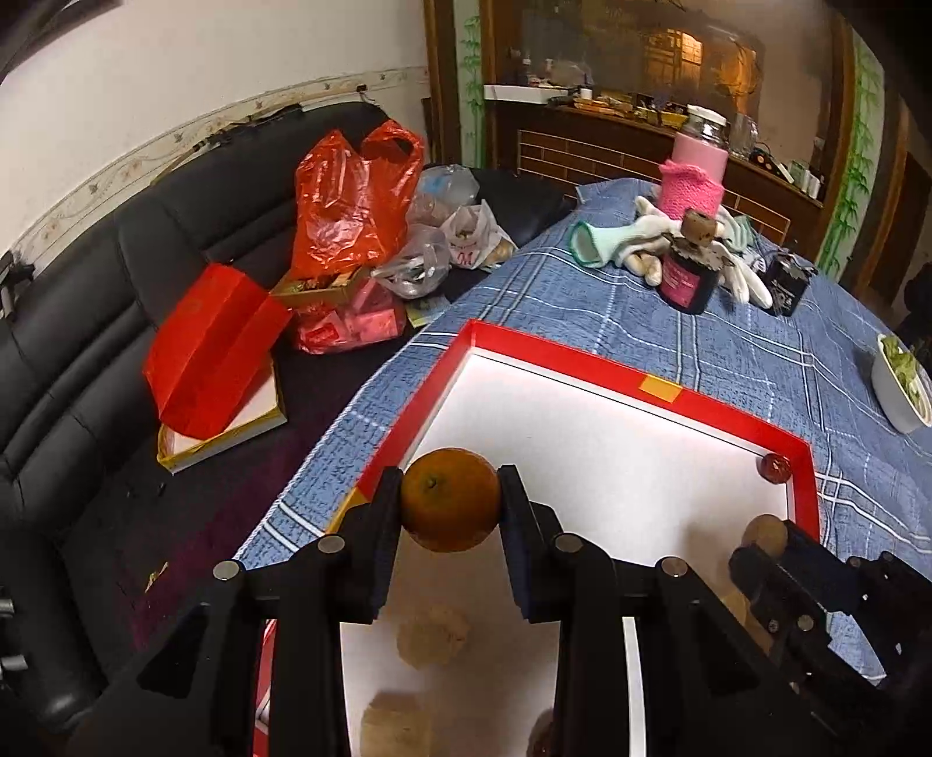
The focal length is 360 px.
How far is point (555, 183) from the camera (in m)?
1.085
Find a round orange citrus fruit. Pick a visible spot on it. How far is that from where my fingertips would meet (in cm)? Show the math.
Where the fingertips would meet: at (447, 475), depth: about 13.1 cm
Round orange citrus fruit: at (450, 508), depth: about 9.7 cm
Ahead = object depth - fingertip depth = 9.7 - 13.1 = -3.4 cm
Right of the fingertips: about 0.1 cm
Down from the fingertips: about 0.1 cm
Distance = sqrt(ahead^2 + right^2 + down^2) = sqrt((-3.4)^2 + 0.1^2 + 0.1^2) = 3.4 cm
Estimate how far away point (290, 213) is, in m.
0.876
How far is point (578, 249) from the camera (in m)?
0.311
